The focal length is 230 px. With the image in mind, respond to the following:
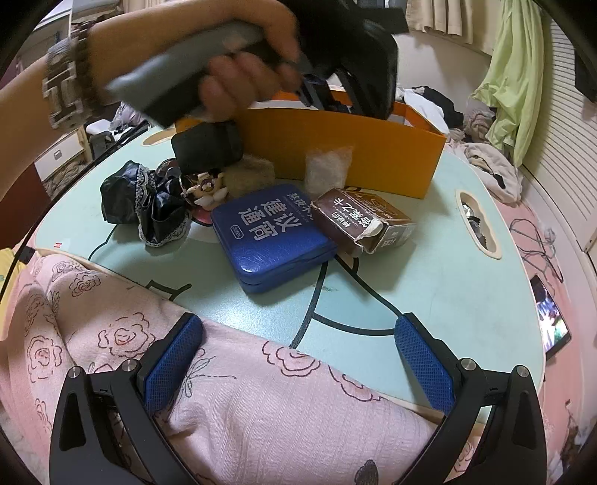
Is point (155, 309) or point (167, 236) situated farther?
point (167, 236)

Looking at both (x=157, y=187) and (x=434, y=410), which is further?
(x=157, y=187)

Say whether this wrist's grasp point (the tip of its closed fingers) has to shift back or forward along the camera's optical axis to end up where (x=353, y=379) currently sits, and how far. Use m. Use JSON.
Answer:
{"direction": "back", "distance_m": 0.035}

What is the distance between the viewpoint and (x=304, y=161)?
17.6 centimetres

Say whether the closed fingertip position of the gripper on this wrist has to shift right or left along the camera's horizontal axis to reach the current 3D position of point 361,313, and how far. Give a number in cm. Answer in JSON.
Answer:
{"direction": "right", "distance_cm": 3.3}

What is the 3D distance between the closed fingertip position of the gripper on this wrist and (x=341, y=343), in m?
0.03

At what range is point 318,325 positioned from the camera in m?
0.11

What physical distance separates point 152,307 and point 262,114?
14.8 centimetres

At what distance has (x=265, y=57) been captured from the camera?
0.09 m

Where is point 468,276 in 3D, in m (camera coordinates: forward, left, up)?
(0.134, -0.125, -0.019)

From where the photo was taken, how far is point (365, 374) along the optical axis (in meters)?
0.10

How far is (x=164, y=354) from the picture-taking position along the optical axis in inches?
2.66

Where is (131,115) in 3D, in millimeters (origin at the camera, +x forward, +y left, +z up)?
(1060, 1146, 929)

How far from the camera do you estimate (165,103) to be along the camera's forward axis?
0.08 m

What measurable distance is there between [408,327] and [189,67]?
15.4 centimetres

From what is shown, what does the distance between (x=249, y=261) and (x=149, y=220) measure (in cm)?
8.4

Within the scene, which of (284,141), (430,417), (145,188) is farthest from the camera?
(284,141)

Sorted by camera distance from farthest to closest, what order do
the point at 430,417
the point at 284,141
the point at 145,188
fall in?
the point at 284,141
the point at 145,188
the point at 430,417

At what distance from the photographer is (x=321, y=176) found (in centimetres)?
15.8

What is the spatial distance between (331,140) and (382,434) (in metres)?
0.18

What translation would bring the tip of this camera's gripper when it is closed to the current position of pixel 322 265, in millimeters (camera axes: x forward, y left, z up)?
(11, -14, 27)

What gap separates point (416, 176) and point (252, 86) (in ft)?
0.49

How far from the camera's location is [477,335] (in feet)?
0.34

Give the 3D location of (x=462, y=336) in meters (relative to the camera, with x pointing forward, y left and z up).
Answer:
(0.104, -0.099, -0.052)

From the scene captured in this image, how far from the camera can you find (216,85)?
85 mm

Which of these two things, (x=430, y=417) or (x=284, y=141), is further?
(x=284, y=141)

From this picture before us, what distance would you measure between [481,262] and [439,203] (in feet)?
0.24
